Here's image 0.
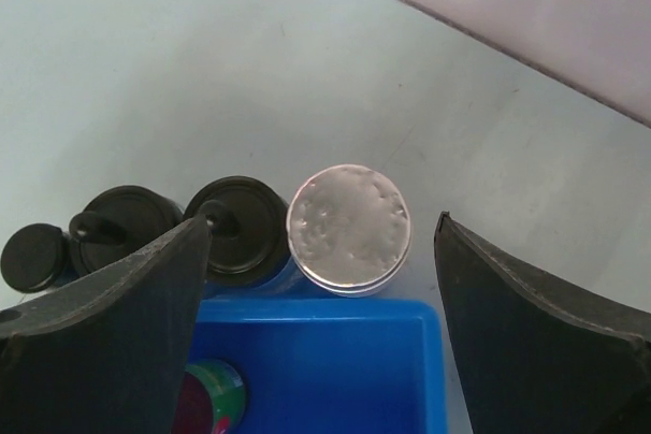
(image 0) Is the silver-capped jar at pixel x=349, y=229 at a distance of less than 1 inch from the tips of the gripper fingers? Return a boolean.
false
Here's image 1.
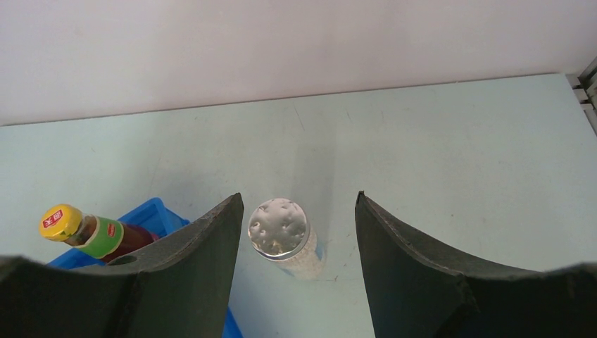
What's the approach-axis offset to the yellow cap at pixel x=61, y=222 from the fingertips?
2.0 inches
